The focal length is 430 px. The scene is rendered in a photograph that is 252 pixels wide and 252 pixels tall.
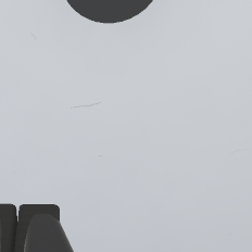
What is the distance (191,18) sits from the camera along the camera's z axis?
20.0 centimetres

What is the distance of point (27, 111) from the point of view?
8.77 inches

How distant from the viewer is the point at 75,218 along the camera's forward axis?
276 millimetres

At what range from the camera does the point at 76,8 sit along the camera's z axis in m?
0.17

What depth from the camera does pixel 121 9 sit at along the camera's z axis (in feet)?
0.57

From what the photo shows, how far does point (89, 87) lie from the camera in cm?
21.7

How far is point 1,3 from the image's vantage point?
0.19 m

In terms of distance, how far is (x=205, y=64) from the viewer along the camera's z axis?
0.704 ft
